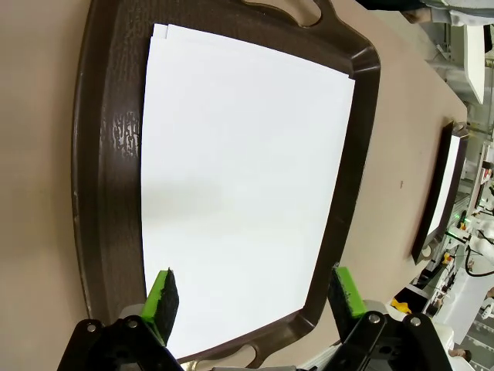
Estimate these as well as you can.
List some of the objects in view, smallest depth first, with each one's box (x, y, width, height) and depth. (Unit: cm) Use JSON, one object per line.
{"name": "brown plastic tray", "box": [72, 0, 309, 367], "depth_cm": 16.6}
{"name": "white paper sheet", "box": [141, 28, 213, 330], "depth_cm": 22.5}
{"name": "white paper sheet", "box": [428, 136, 32, 98], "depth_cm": 66.5}
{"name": "brown plastic tray", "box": [411, 122, 58, 142], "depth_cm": 70.4}

